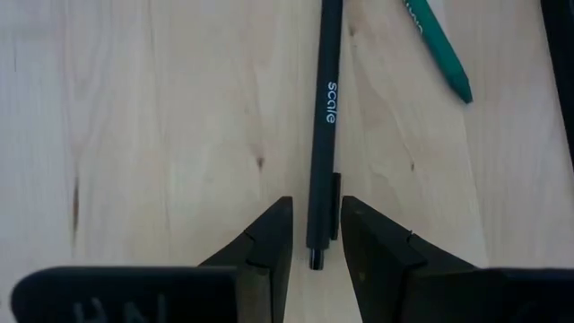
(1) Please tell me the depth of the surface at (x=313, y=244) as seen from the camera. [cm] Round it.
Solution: 12 centimeters
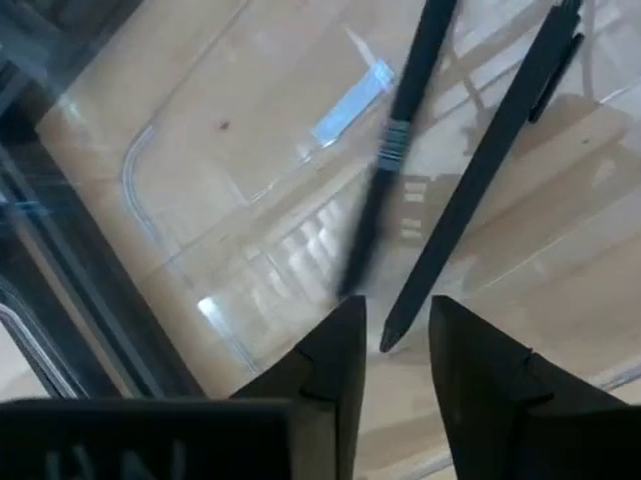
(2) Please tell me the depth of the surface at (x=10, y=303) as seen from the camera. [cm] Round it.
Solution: 25 centimeters
